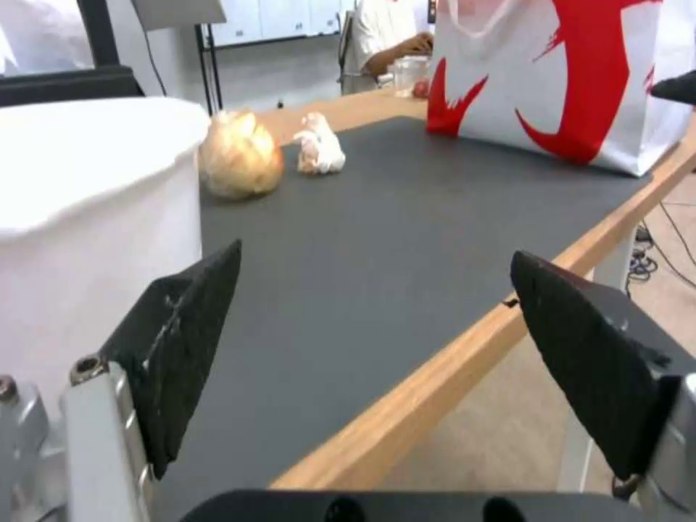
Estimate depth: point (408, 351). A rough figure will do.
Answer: The distance from the camera to point (408, 351) comes out to 8 in.
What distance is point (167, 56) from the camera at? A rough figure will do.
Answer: The distance from the camera to point (167, 56) is 99 in.
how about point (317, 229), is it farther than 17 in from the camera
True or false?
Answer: false
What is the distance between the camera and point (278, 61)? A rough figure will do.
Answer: Relative to the camera, point (278, 61) sits at a depth of 120 in.
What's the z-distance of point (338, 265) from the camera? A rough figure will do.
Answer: The photo places point (338, 265) at a depth of 10 in.
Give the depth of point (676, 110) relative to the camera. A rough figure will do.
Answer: Point (676, 110) appears at a camera distance of 15 in.
